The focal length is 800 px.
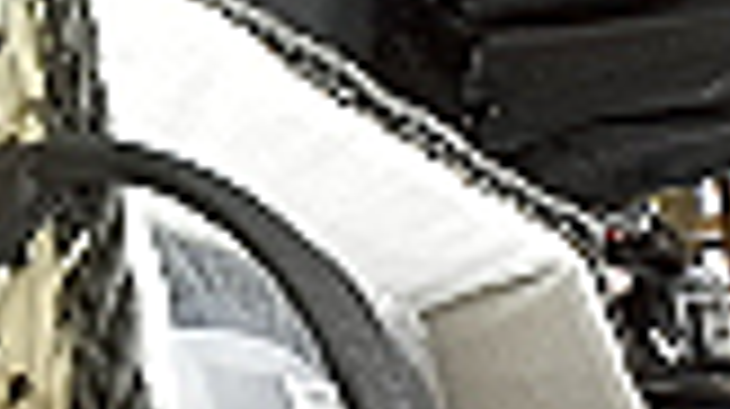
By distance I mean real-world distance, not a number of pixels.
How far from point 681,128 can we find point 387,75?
33.12 inches

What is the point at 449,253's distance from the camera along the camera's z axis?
0.474 meters

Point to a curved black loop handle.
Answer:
[191,226]

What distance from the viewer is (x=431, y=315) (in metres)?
0.512

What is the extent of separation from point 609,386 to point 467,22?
1.486 m

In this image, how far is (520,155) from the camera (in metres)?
1.676

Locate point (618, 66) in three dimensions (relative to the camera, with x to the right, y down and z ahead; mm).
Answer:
(476, -267, 1638)

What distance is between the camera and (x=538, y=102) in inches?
65.77

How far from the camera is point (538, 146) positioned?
5.438ft

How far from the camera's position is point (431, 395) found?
491 mm

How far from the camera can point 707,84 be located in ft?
5.111

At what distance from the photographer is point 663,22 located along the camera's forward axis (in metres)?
1.631

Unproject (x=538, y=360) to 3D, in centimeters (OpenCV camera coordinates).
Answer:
(9.4, 8.7, 48.0)
